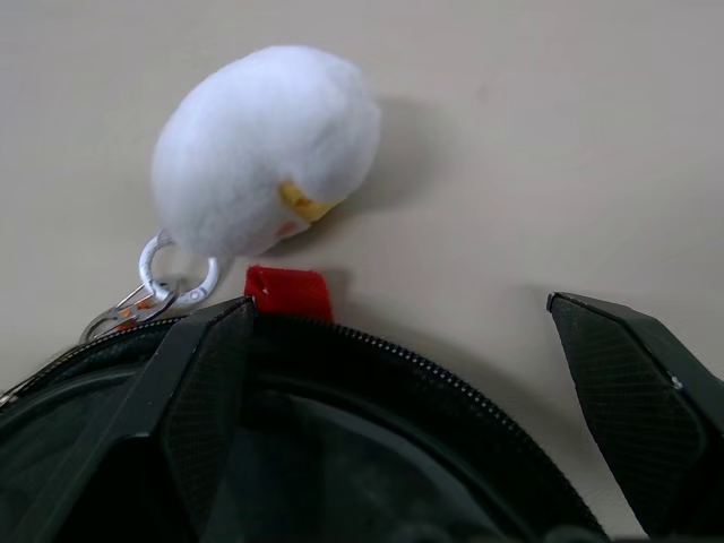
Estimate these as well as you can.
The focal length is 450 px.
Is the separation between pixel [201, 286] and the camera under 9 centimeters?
No
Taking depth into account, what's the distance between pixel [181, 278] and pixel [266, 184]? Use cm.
Around 4.7 centimeters, point to point.
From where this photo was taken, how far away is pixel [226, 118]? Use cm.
Roughly 9.5 centimeters.
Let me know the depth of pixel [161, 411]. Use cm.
That's 6.0 centimeters.
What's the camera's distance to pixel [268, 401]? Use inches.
It's 3.9 inches away.
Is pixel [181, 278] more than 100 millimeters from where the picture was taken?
Yes
